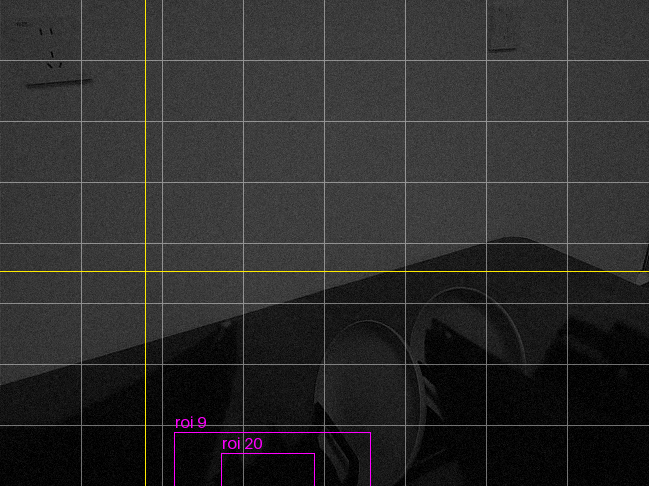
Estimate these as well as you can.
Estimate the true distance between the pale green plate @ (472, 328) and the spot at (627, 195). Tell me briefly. About 96.2 centimeters.
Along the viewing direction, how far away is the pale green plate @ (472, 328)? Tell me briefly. About 63.4 centimeters.
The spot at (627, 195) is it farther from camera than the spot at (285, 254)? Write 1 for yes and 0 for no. 1
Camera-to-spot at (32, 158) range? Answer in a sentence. Its depth is about 66.4 centimeters.
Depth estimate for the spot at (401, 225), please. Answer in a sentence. Its depth is about 101.6 centimeters.
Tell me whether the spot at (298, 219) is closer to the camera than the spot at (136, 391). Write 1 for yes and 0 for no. 0
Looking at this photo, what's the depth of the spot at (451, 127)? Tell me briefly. Close to 95.8 centimeters.
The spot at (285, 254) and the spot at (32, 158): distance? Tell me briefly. Around 44.8 centimeters, point to point.
